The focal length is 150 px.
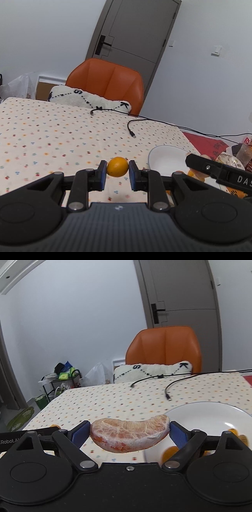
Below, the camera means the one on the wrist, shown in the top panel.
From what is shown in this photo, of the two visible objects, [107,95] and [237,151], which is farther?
[107,95]

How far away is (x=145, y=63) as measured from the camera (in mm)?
1655

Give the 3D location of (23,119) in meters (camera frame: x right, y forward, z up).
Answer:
(-0.264, 0.303, 0.018)

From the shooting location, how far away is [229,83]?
814 millimetres

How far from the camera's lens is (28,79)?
118.1cm

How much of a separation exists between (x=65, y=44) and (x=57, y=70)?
1.032 ft

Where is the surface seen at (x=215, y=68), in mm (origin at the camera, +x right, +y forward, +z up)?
(726, 939, 468)

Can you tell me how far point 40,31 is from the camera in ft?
3.62

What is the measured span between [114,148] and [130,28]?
1.56 meters

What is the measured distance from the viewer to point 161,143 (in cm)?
45.5

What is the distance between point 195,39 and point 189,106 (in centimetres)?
70.1

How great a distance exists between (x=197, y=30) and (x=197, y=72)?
1.637 feet

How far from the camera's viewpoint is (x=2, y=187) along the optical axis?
0.14 metres

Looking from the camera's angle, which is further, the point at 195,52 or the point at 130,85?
the point at 195,52

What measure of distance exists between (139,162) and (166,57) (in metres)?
1.59

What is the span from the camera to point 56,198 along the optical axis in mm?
70

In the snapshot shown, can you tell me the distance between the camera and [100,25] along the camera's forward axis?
49.98 inches

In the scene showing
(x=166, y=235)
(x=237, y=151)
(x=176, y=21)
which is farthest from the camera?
(x=176, y=21)

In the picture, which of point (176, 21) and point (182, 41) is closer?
point (182, 41)

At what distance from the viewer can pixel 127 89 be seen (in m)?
0.85

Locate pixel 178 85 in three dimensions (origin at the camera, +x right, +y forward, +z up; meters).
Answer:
(0.525, 1.344, 0.409)

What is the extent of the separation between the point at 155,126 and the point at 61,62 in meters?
1.36

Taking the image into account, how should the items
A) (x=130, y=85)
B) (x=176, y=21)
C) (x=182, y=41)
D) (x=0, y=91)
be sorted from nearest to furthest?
(x=130, y=85) → (x=0, y=91) → (x=182, y=41) → (x=176, y=21)
